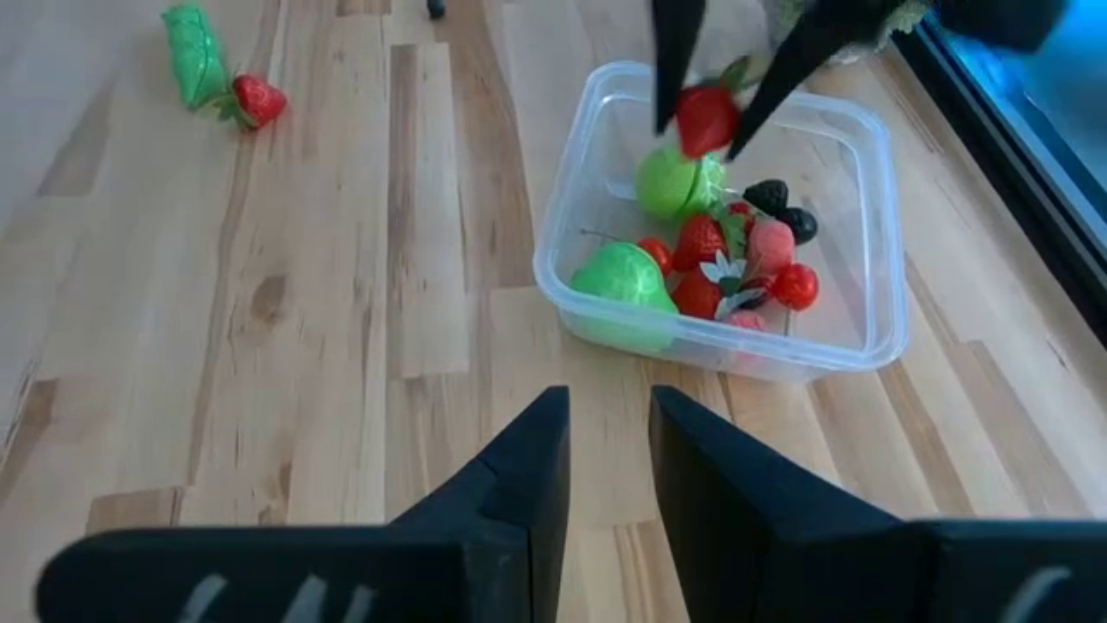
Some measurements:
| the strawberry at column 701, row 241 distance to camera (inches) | 12 |
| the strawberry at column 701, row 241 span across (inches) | 1 |
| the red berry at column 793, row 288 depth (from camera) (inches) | 12 |
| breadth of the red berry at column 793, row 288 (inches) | 1 |
